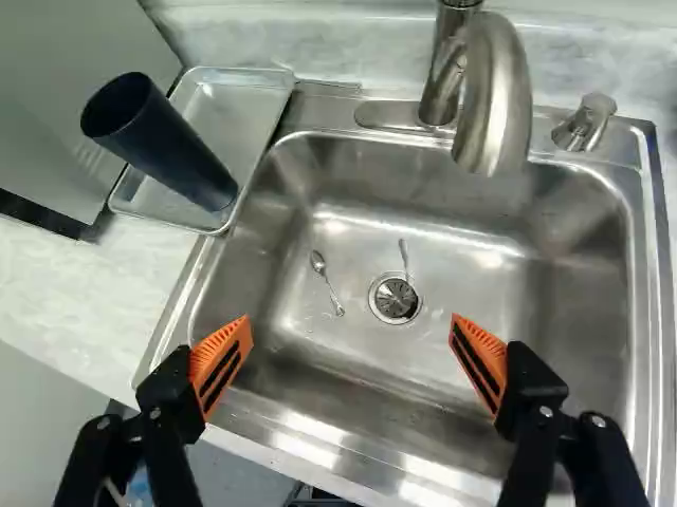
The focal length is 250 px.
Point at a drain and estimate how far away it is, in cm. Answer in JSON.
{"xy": [396, 301], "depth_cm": 54.1}
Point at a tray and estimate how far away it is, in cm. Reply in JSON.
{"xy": [234, 106], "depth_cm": 47.6}
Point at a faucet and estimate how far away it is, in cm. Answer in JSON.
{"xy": [478, 50], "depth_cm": 17.0}
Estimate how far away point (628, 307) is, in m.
0.286
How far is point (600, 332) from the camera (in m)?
0.311
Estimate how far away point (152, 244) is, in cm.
40.3
